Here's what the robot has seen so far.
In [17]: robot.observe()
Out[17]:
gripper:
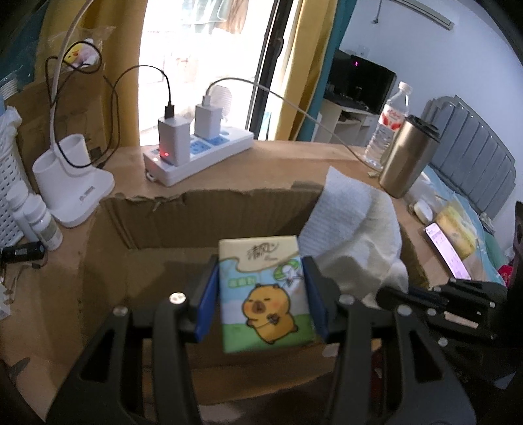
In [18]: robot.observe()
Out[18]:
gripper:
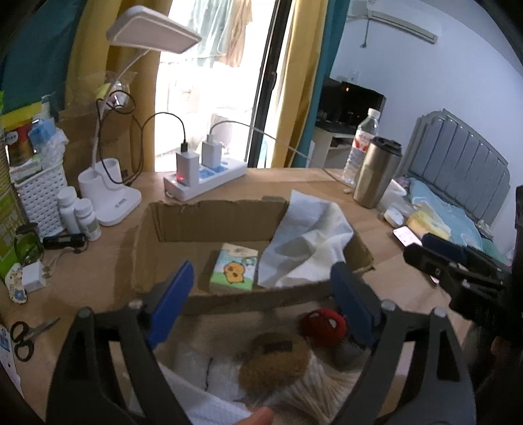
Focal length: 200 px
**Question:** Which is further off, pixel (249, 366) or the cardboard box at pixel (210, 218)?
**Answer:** The cardboard box at pixel (210, 218)

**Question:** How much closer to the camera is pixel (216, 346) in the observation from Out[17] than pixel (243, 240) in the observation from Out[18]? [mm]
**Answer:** 164 mm

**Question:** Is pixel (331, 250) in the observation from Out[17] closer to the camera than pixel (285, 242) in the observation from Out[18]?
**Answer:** Yes

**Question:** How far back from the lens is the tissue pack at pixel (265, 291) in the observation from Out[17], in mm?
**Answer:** About 95 mm

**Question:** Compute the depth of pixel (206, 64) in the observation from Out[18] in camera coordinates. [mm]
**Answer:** About 1224 mm

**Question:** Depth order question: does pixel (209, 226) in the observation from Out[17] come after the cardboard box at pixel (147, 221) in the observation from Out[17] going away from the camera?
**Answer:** Yes

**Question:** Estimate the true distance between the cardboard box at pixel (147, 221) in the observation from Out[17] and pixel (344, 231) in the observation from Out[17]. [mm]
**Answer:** About 169 mm

